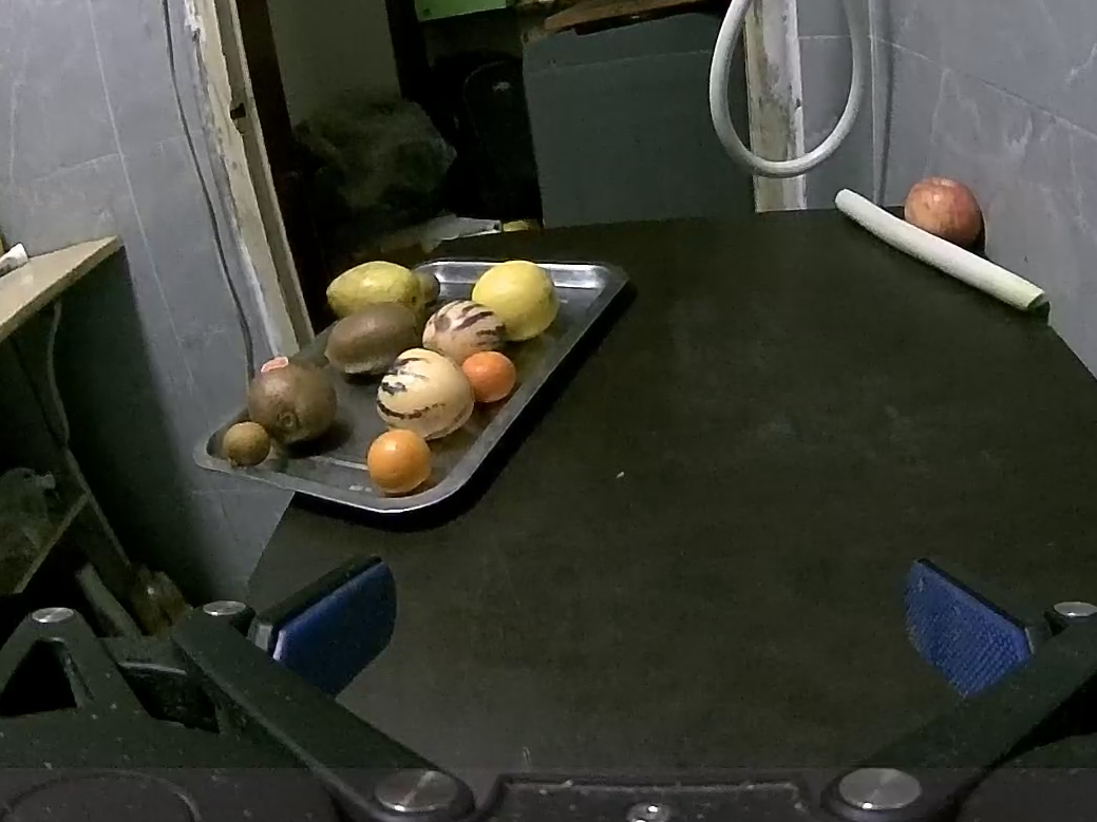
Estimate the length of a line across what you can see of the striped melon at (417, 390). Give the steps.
Physical span ≈ 5.4 cm
Edge pixels: (382, 378), (472, 409)
Span in pixels = √((472 − 382)² + (409 − 378)²) = 95 px
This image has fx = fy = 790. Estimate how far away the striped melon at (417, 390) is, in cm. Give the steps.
Depth = focal length × physical span ÷ span in pixels = 790 × 5.4 ÷ 95 = 44.9 cm
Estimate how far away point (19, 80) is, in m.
0.850
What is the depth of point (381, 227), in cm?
186.0
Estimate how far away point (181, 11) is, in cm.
83.6
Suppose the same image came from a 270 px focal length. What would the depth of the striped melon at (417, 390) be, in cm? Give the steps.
Depth = focal length × physical span ÷ span in pixels = 270 × 5.4 ÷ 95 = 15.3 cm
